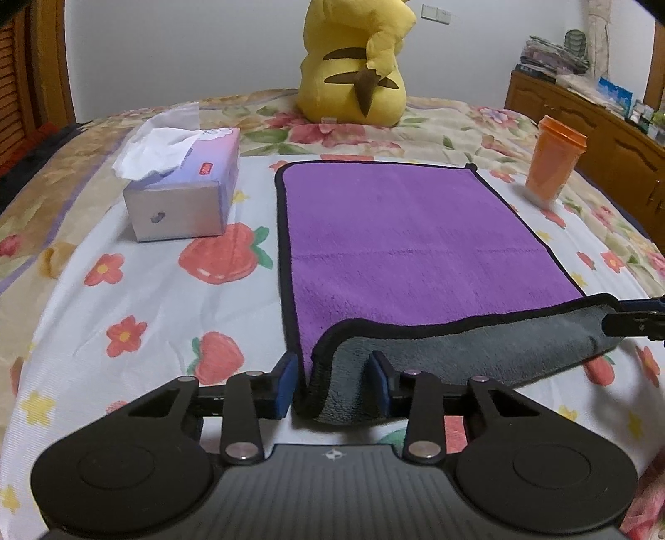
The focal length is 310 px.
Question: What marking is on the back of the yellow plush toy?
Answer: It has dark brown stripes across its back.

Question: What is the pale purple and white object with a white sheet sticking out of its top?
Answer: It is a box of tissues.

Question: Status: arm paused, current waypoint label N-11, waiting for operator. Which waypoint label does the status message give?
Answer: N-11

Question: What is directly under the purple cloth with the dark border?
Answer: A white cloth with a fruit and flower print

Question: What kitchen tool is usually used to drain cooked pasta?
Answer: A colander

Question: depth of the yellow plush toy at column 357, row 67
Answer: 0.483 meters

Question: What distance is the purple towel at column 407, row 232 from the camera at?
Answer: 0.279 meters

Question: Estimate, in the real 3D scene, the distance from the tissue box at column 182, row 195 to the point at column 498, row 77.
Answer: 1.987 meters

